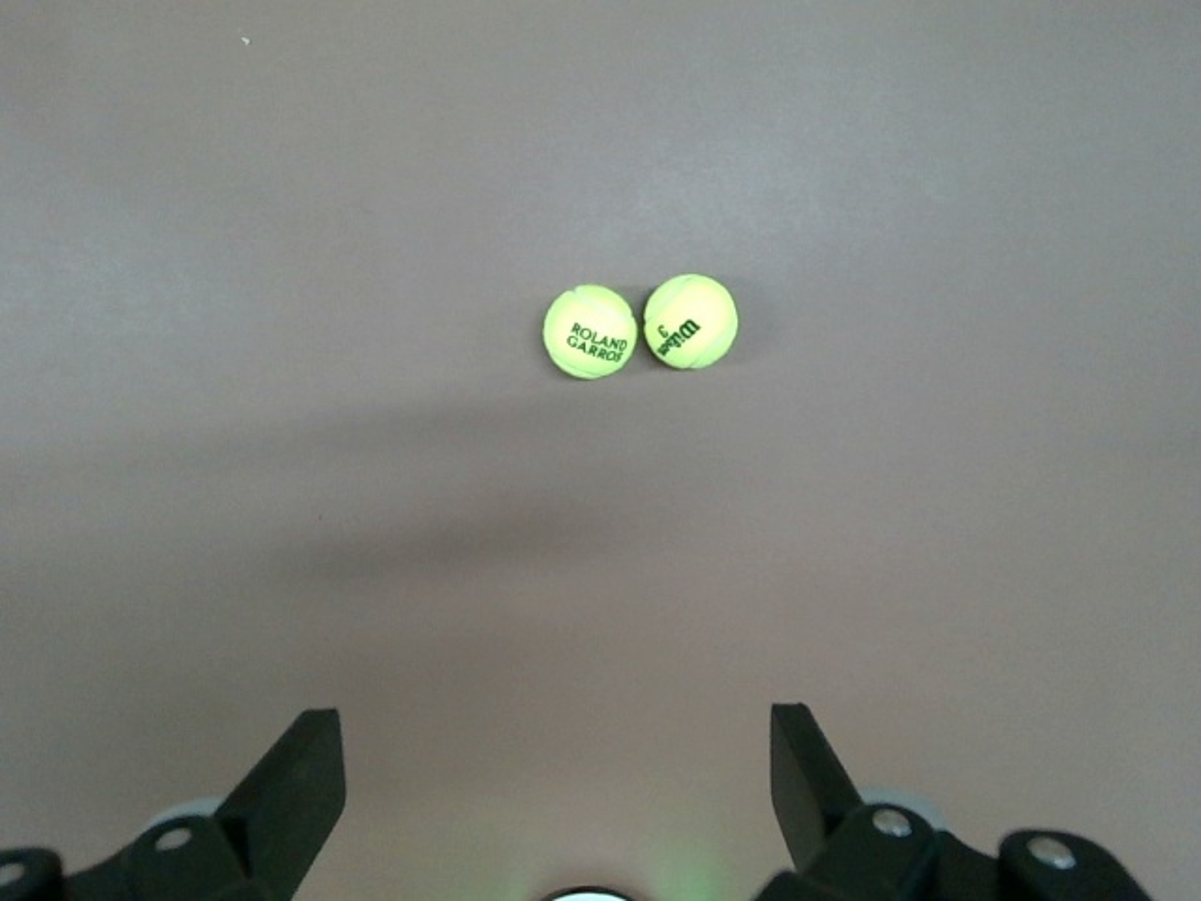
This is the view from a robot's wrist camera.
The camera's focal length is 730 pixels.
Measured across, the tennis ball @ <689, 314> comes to 0.063 metres.
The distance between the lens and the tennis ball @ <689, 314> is 0.500 metres.
